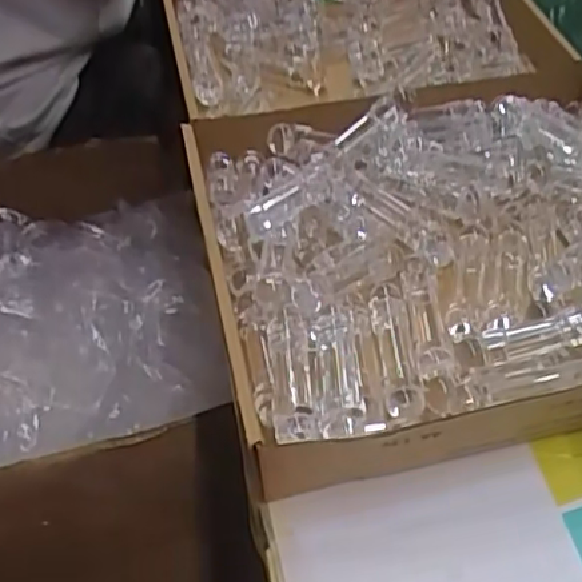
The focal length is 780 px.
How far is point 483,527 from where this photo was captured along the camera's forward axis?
1.279 ft

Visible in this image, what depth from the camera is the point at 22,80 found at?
87.1cm

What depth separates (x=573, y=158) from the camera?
20.22 inches

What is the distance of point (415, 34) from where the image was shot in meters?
0.665

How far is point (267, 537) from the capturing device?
0.397 metres

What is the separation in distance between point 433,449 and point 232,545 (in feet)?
0.819

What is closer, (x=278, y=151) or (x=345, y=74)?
(x=278, y=151)

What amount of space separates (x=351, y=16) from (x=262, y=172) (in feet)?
0.894

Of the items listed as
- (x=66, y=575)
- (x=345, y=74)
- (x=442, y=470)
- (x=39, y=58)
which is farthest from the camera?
(x=39, y=58)

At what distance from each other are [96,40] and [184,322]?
0.419 metres

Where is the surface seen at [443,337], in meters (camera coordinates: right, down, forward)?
(0.089, 0.027, 0.449)

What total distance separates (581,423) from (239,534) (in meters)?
0.285

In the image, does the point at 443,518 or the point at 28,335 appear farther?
the point at 28,335

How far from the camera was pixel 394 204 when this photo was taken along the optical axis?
526 millimetres

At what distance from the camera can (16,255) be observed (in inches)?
30.39

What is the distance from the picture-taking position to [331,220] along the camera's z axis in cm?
50.3

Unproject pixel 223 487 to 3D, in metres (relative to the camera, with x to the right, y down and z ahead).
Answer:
(-0.049, 0.144, 0.576)

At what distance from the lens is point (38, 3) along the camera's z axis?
2.708 ft

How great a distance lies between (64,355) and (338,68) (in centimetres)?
34.5

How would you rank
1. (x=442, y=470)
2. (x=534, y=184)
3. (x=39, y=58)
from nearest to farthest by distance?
(x=442, y=470)
(x=534, y=184)
(x=39, y=58)

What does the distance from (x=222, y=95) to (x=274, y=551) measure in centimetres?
37.4

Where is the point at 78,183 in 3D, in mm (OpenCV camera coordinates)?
(-224, -113, 846)
